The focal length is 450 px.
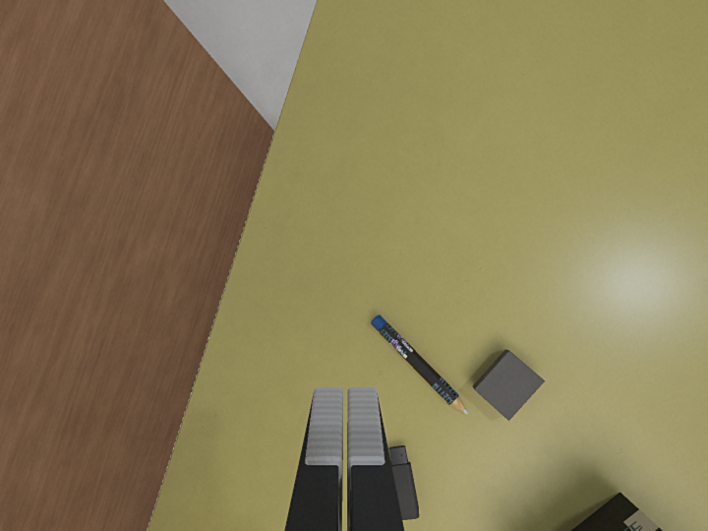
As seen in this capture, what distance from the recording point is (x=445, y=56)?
37.8cm

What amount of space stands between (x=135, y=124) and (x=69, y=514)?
66.0cm

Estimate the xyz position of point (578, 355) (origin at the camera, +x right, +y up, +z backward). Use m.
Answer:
(0.162, -0.065, -0.324)

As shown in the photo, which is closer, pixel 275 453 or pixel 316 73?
pixel 275 453

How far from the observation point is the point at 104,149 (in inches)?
25.14

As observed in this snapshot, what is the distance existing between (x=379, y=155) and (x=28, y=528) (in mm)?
778

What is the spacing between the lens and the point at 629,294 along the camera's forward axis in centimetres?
32.3

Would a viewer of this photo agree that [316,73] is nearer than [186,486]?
No

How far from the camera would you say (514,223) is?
34.6 centimetres

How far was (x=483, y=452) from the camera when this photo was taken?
0.327 meters

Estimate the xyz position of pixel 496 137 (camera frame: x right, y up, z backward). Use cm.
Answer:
(11.4, 10.3, -35.9)

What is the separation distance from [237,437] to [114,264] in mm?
471

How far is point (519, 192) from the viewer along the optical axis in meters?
0.349

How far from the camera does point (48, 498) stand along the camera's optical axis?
2.323 ft

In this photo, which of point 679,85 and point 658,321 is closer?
point 658,321

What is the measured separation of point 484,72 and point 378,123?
96mm

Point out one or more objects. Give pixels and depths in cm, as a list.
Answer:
- plug (404, 483): 32.6 cm
- pencil (418, 363): 33.6 cm
- block (507, 383): 31.0 cm

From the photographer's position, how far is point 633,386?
0.314 meters
